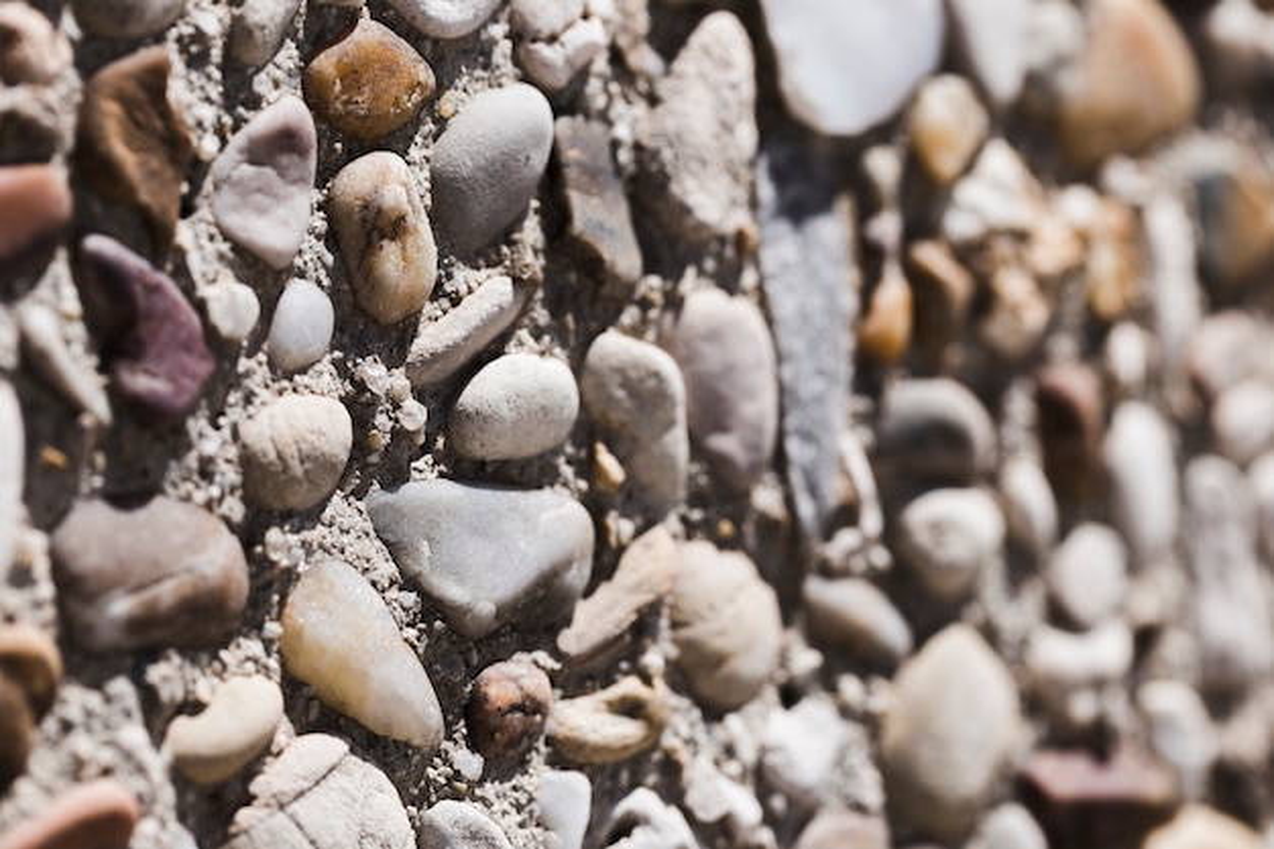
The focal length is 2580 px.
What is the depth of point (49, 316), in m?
0.22
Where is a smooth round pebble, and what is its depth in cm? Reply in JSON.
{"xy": [489, 163], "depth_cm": 25.5}
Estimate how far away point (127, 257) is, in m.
0.23
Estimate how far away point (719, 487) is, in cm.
28.8
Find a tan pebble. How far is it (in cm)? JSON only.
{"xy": [383, 237], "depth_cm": 24.5}
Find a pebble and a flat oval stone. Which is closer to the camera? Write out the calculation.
Pebble: at (811, 320), depth: about 29.7 cm
Flat oval stone: at (487, 550), depth: about 25.6 cm
Comparison: 25.6 < 29.7
Closer: flat oval stone
